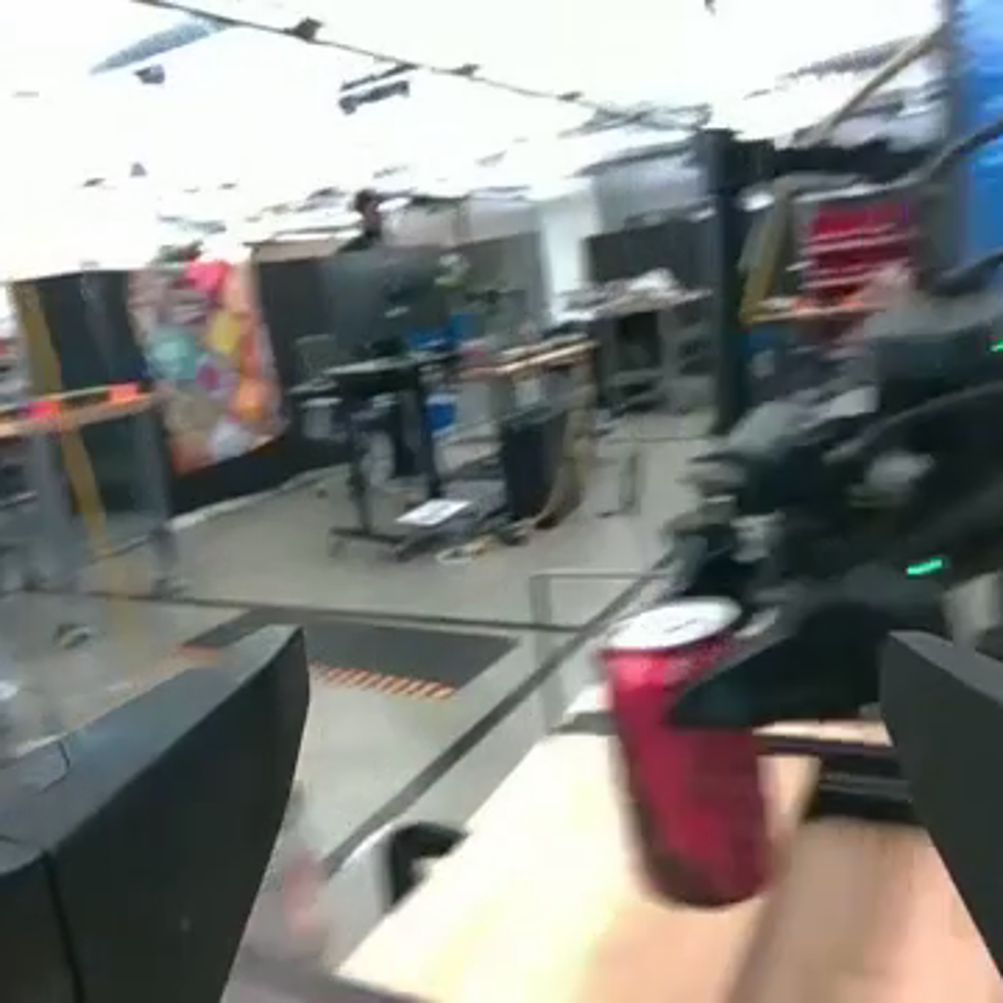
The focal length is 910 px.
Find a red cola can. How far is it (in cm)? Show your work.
Location: (695, 795)
Endpoints: (622, 764), (757, 744)
Size in pixels = √((757 − 622)² + (764 − 744)²) = 136 px
True size ≈ 5.8 cm
Distance from the camera = focal length × true size ÷ size in pixels = 910 × 5.8 ÷ 136 = 38.8 cm
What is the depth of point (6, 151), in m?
4.968
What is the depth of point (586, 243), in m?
5.653
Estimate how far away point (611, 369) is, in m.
5.803
